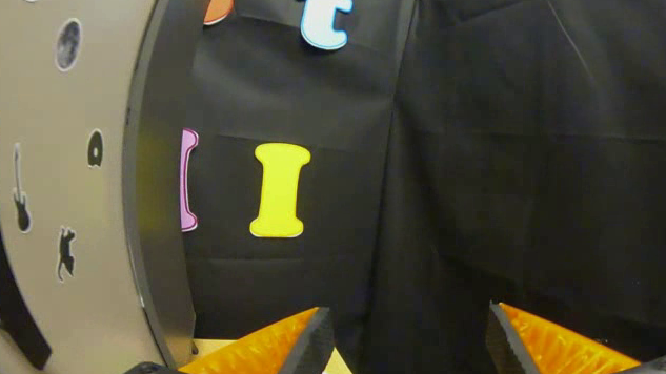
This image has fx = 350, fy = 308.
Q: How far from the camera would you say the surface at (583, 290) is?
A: about 45.7 cm
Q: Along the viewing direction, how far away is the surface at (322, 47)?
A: about 89.7 cm
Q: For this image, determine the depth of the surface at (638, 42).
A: about 34.0 cm
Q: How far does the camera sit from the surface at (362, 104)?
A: about 98.7 cm
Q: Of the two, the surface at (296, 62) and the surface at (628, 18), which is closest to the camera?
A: the surface at (628, 18)
